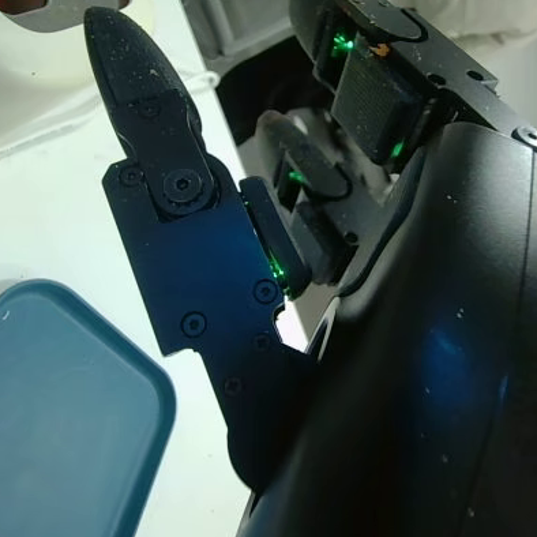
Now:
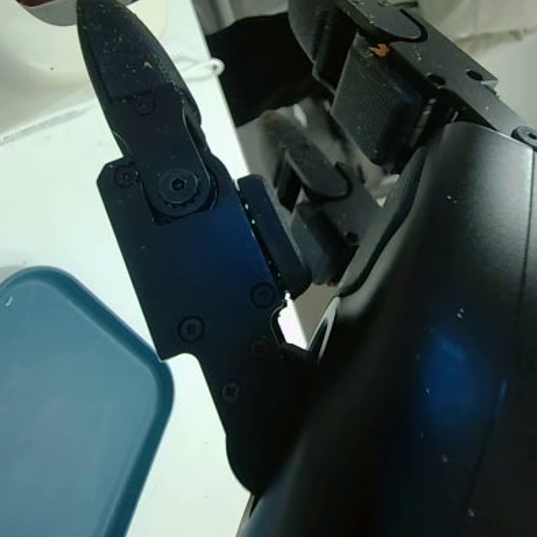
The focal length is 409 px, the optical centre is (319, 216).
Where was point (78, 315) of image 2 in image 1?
[77, 327]
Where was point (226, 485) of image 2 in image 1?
[233, 499]
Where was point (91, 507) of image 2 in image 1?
[94, 522]
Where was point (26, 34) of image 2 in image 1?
[8, 41]
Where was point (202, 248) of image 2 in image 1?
moved
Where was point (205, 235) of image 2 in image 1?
moved
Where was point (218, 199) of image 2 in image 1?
on the gripper
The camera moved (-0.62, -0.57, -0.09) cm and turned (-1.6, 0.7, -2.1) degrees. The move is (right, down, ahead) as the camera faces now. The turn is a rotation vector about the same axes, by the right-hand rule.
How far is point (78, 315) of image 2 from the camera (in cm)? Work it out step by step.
Same point in image 1: (77, 327)
Lens distortion: small
With the camera's turn undone = (77, 327) rotated by (1.6, -0.7, 2.1) degrees = (68, 307)
Parallax in x = 68 - 78 = -10 px
Pixels from centre = 68 - 319 = -251 px
Depth = (focal length · move right - pixels from centre · move ahead) / parallax = (409 · (-0.62) - (-251) · (-0.09)) / (-10) = (-253.58 - 22.59) / (-10) = -276.17 / (-10) = 27.6 cm
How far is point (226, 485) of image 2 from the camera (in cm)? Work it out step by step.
Same point in image 1: (233, 499)
Lens distortion: small
With the camera's turn undone = (233, 499) rotated by (1.6, -0.7, 2.1) degrees = (219, 480)
Parallax in x = 219 - 226 = -7 px, too small to triangulate
Estimated depth ≈ 38.8 cm
